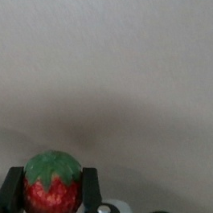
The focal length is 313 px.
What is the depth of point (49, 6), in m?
0.17
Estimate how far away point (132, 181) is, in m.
0.18
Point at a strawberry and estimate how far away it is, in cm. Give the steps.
Pixel: (52, 197)
Edges: (23, 187), (81, 187)
Size in the image = 81 − 23 = 58 px
Real size ≈ 2.6 cm
Depth = focal length × real size ÷ size in the image = 313 × 2.6 ÷ 58 = 14.0 cm
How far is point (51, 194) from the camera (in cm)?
13.4
